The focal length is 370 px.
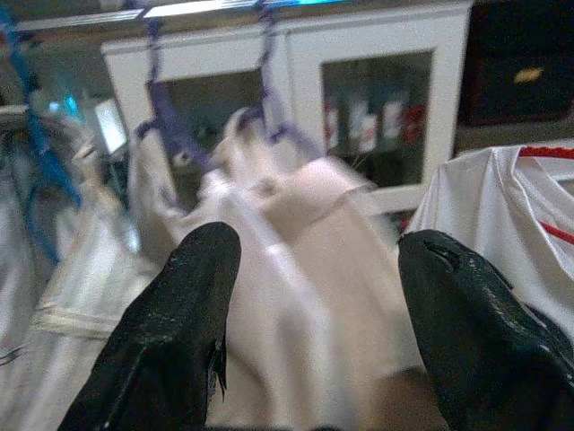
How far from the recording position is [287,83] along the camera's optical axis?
0.782 metres

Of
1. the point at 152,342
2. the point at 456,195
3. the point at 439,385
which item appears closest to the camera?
the point at 152,342

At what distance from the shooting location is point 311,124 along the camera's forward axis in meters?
0.834

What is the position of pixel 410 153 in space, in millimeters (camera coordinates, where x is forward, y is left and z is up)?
(921, -303, 155)

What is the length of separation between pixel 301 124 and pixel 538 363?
2.646 feet

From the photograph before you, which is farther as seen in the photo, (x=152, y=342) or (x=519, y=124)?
(x=519, y=124)

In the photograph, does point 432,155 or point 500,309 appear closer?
point 500,309

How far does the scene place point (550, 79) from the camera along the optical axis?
863 mm

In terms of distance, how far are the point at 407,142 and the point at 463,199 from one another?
1.881 ft

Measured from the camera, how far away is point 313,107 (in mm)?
815

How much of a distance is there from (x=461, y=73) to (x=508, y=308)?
97.9 centimetres

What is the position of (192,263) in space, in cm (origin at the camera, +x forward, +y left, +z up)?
(7.6, 2.0, -1.0)

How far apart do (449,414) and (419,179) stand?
922 mm

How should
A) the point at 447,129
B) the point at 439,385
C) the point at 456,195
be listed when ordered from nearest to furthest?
the point at 439,385 → the point at 456,195 → the point at 447,129

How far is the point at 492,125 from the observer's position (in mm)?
912

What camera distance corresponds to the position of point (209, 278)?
0.073 m

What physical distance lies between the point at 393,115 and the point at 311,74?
0.240 metres

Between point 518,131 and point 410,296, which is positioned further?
point 518,131

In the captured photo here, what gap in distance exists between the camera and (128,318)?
0.064 metres

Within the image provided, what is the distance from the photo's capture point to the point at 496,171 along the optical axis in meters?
0.341

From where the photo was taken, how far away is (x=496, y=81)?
862mm

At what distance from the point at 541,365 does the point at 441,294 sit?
0.073 feet

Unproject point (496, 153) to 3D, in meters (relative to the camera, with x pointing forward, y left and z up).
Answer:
(0.338, -0.192, 0.057)
